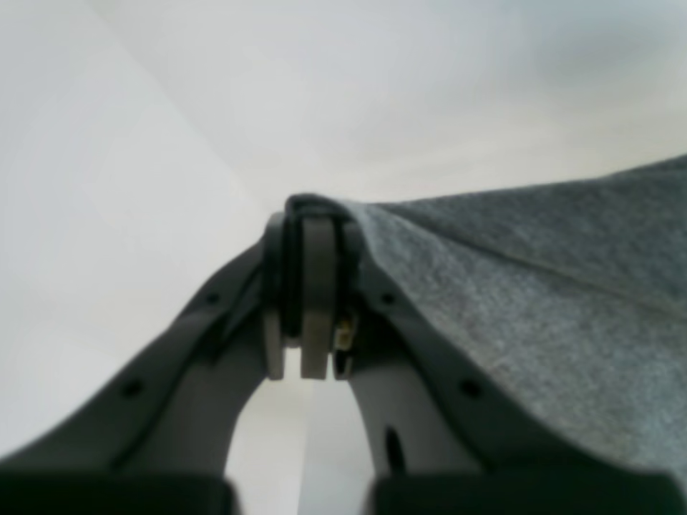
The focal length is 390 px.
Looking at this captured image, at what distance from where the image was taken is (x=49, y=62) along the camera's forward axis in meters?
0.472

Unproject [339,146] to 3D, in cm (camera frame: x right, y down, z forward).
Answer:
(-0.9, -20.1, 71.4)

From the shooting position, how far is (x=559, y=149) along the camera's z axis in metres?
0.677

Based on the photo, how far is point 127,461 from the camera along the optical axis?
0.048 metres

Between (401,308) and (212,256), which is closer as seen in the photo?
(401,308)

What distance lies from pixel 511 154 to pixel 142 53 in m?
0.623

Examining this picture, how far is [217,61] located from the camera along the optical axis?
58.6 cm

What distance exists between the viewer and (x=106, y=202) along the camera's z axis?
531 millimetres

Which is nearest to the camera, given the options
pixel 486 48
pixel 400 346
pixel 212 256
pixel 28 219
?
pixel 400 346

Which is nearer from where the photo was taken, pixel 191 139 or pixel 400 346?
pixel 400 346

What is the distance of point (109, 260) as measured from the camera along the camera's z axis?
531 mm

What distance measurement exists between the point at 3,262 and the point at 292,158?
48.6 cm

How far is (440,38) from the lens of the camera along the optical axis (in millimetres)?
544

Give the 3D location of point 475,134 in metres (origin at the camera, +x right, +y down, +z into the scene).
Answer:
(0.216, -0.203, 0.670)

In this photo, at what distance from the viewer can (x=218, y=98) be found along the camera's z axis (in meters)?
0.643

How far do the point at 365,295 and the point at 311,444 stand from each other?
1.884 feet

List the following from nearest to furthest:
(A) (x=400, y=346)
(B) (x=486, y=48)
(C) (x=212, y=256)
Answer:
1. (A) (x=400, y=346)
2. (B) (x=486, y=48)
3. (C) (x=212, y=256)

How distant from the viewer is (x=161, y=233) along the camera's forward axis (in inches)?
24.06

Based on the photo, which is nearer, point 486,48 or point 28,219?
point 28,219

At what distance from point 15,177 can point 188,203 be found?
0.265m

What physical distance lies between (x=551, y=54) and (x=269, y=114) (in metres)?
0.423

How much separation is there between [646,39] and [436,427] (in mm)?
667

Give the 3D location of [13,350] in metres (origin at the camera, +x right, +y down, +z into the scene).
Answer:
(-0.390, 0.111, 0.420)
